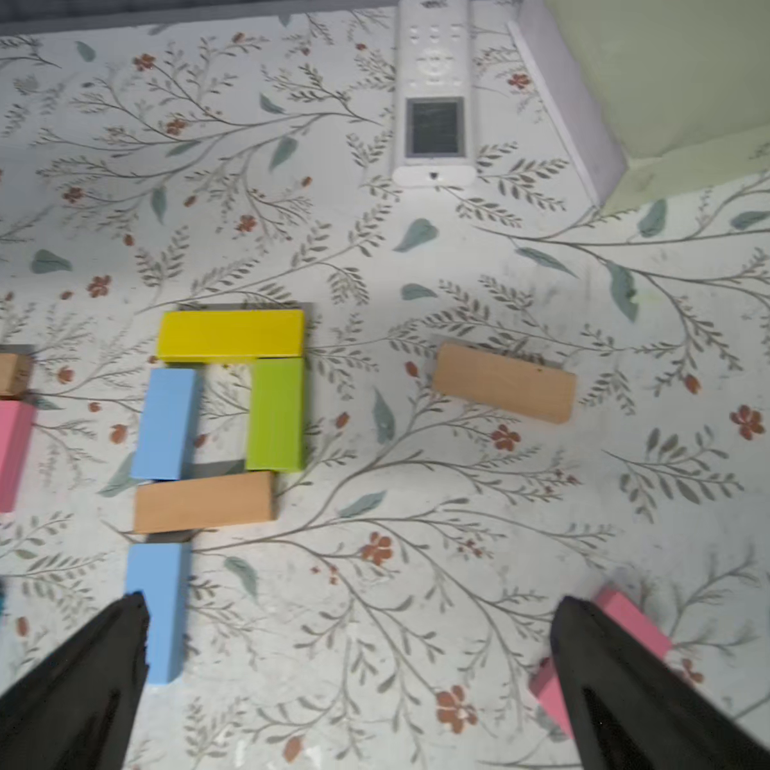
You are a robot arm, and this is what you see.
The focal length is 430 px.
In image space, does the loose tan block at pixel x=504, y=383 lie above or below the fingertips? Above.
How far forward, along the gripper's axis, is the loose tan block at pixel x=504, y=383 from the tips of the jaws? 15.0cm.
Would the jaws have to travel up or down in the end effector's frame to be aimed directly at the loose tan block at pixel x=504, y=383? Down.
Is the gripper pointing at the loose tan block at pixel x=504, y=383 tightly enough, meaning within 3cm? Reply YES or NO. NO.
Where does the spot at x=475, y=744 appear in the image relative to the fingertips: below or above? Below.
